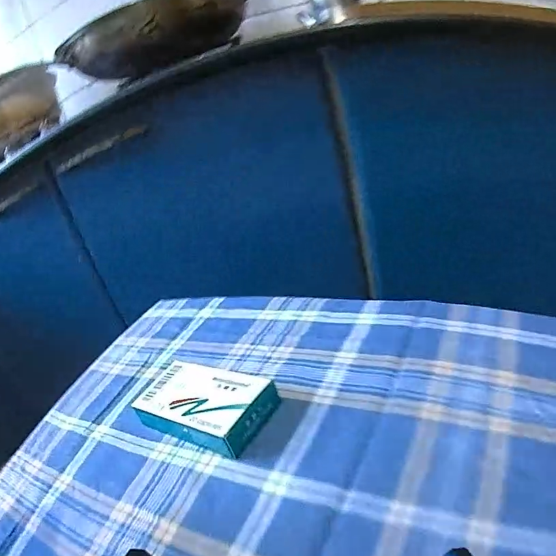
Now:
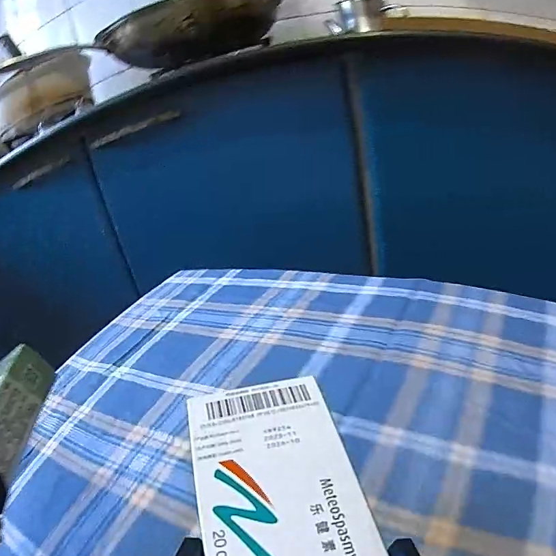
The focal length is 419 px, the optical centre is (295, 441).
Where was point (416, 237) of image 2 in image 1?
[413, 244]
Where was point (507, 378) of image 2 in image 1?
[528, 426]
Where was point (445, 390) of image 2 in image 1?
[460, 446]
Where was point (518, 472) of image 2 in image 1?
[542, 549]
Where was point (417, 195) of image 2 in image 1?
[412, 198]
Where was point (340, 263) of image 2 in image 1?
[333, 277]
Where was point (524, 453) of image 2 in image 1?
[550, 521]
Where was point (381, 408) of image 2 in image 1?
[389, 478]
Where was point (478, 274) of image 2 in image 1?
[482, 279]
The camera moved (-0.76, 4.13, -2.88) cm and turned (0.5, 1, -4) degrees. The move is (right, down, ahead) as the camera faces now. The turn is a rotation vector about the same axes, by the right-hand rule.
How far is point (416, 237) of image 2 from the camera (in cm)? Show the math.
Same point in image 1: (413, 244)
Lens distortion: too large to triangulate
Depth by eye ≈ 45.8 cm
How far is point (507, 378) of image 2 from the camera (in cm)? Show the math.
Same point in image 1: (528, 426)
Lens distortion: too large to triangulate
Depth by eye ≈ 23.5 cm
